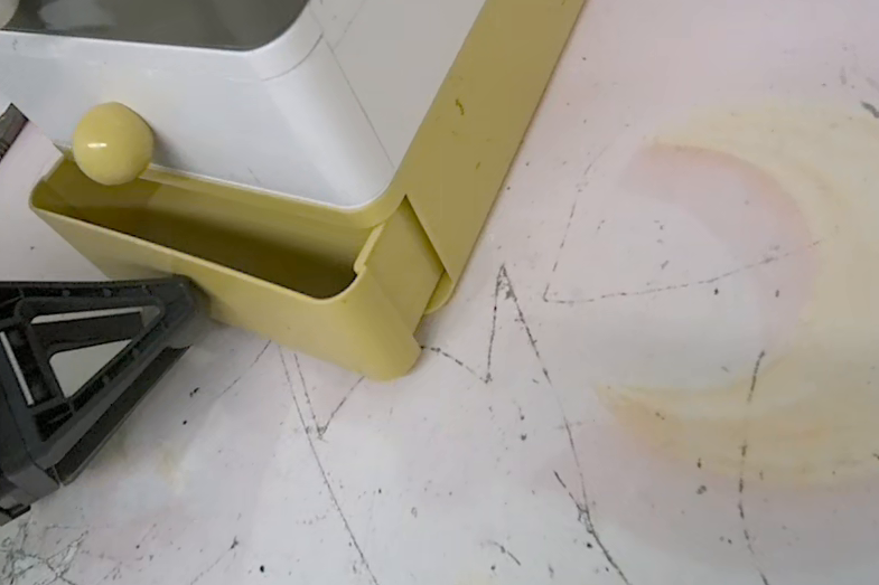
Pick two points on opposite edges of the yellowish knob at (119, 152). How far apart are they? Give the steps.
Physical span ≈ 2.8 cm
Endpoints: (83, 116), (140, 173)
Span in the image = √((140 − 83)² + (173 − 116)²) = 81 px
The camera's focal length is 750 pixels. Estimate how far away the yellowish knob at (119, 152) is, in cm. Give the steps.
Depth = focal length × physical span ÷ span in the image = 750 × 2.8 ÷ 81 = 25.9 cm
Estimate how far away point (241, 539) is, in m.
0.296
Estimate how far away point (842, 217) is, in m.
0.276
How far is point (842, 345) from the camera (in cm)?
25.2
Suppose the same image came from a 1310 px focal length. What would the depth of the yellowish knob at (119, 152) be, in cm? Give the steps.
Depth = focal length × physical span ÷ span in the image = 1310 × 2.8 ÷ 81 = 45.3 cm
